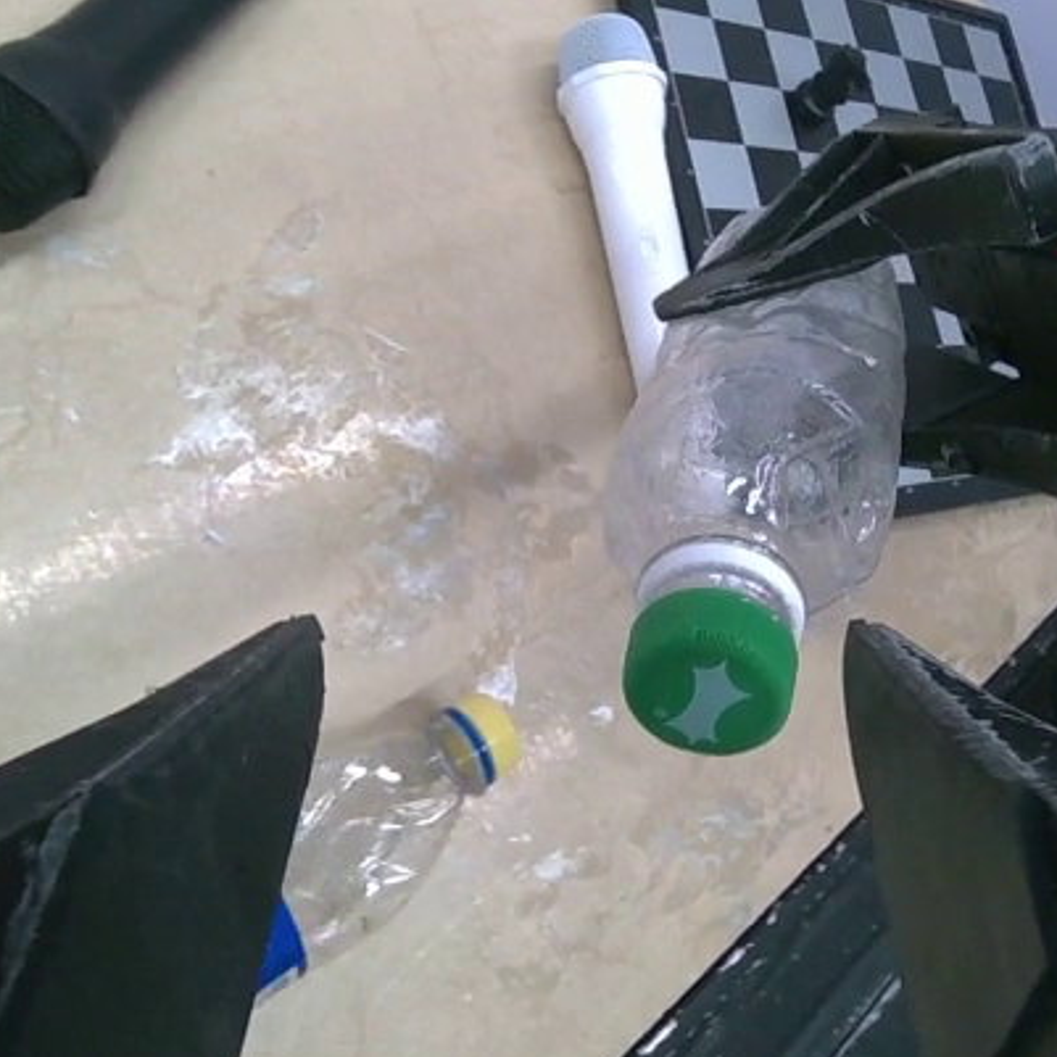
The camera sees the green cap at a depth of 17 cm.
The camera sees the white microphone near (610, 98) at a depth of 44 cm.
The camera sees the black microphone near (14, 138) at a depth of 30 cm.
The estimated width of the green cap is 3 cm.
